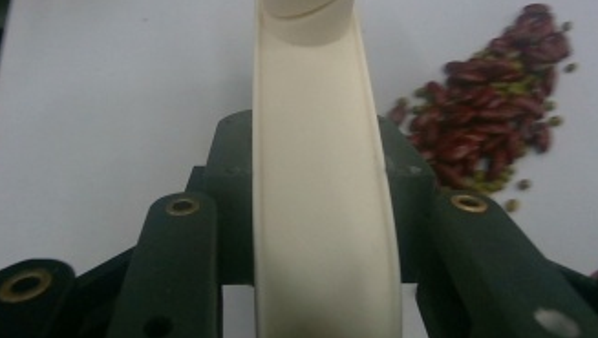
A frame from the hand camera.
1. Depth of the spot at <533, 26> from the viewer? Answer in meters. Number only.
0.217
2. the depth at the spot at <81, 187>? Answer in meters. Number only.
0.177
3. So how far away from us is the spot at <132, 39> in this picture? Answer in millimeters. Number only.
228
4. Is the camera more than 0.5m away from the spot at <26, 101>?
No
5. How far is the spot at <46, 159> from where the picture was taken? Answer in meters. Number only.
0.186
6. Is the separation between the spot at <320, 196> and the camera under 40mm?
No
